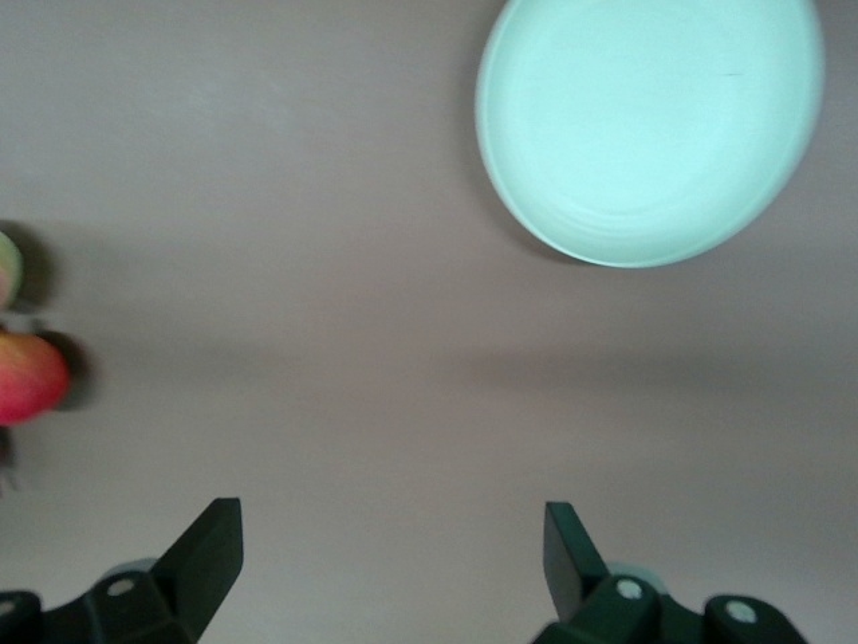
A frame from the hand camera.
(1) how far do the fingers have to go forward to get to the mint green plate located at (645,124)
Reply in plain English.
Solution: 0.235 m or so.
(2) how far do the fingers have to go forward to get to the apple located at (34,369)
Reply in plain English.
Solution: 0.267 m or so.
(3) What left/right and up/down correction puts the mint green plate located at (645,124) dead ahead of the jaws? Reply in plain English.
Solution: Correction is 0.169 m right and 0.180 m up.
